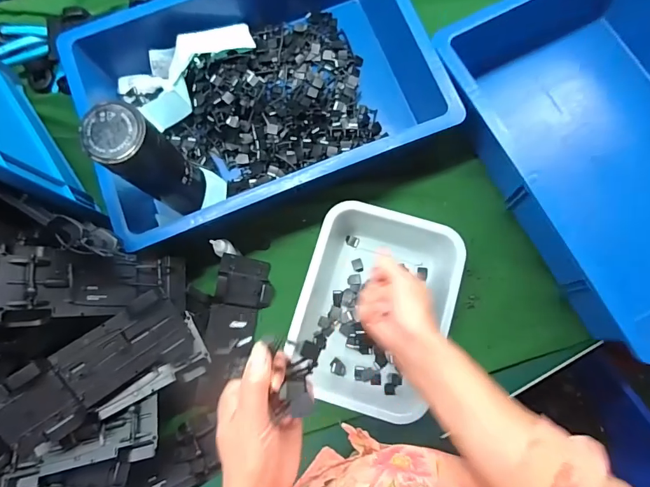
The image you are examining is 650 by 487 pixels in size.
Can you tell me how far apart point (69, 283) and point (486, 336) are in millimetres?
535

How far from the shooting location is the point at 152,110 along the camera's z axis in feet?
1.91

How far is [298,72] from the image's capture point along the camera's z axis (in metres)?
0.62

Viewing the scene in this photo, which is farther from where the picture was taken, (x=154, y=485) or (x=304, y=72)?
(x=304, y=72)

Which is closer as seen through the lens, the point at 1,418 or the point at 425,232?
the point at 1,418

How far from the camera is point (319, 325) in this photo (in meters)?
0.57

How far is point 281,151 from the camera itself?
58.8cm

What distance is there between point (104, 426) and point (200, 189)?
0.993 feet

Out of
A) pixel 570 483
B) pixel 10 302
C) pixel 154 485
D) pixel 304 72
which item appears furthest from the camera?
pixel 304 72

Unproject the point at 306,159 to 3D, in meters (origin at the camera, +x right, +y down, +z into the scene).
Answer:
(-0.026, -0.118, 0.581)

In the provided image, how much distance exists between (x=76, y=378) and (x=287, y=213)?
0.32 metres

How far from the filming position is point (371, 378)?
21.84 inches

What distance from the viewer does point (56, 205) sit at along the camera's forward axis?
47.7 centimetres

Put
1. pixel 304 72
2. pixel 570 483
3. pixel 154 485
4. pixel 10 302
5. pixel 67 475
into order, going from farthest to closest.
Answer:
pixel 304 72, pixel 154 485, pixel 67 475, pixel 10 302, pixel 570 483

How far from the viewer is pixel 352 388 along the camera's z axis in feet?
1.80

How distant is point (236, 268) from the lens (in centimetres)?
55.1

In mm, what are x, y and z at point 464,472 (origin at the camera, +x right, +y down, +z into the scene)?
(129, 211, 379)

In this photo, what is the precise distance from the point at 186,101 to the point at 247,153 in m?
0.11

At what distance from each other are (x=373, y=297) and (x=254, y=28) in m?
0.45

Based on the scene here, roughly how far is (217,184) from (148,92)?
0.624 feet

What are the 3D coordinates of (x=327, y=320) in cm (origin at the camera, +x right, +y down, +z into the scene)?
(0.3, 10.6, 57.0)

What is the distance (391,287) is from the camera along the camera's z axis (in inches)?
17.26

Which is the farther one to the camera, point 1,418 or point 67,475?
point 67,475
